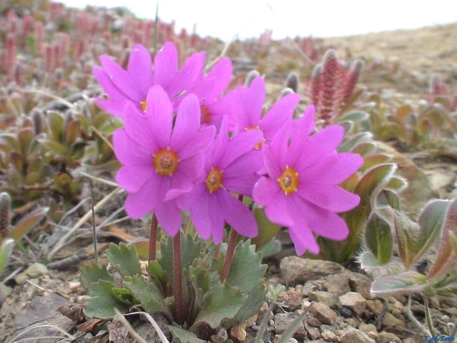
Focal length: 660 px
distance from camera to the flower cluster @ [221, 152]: 0.14 m.
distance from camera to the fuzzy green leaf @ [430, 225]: 0.18 m.
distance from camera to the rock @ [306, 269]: 0.18 m.
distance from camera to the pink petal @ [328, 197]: 0.13 m.
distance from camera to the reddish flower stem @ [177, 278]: 0.15 m.
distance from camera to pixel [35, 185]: 0.25 m.
